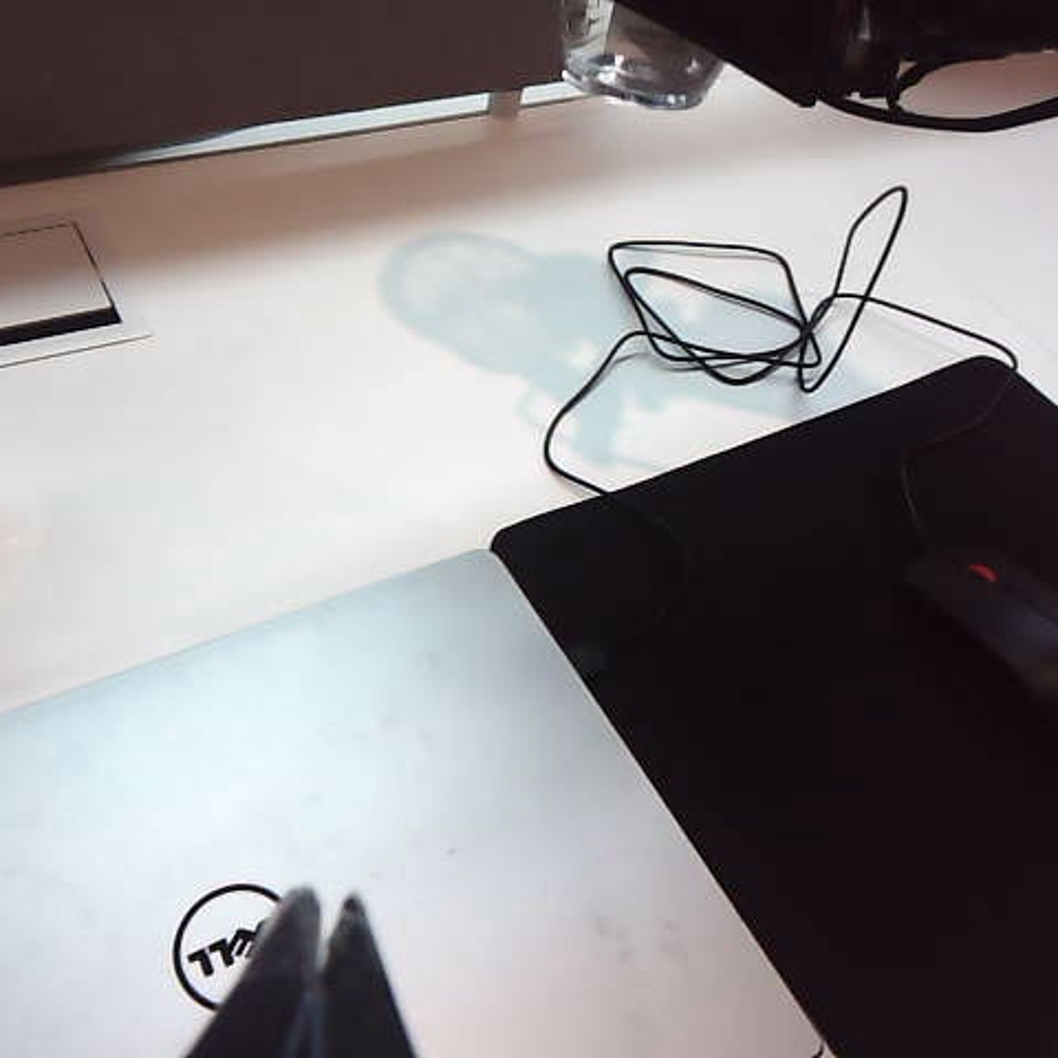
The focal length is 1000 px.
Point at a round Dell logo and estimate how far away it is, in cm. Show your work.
Pixel: (212, 948)
Edges: (182, 919), (250, 955)
Apparent size = √((250 − 182)² + (955 − 919)²) = 77 px
Actual size ≈ 2.6 cm
Distance = focal length × actual size ÷ apparent size = 1000 × 2.6 ÷ 77 = 33.8 cm
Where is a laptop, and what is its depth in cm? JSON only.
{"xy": [49, 880], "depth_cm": 33.8}
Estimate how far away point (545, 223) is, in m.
0.654
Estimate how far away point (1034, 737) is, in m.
0.436
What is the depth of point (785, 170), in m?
0.731
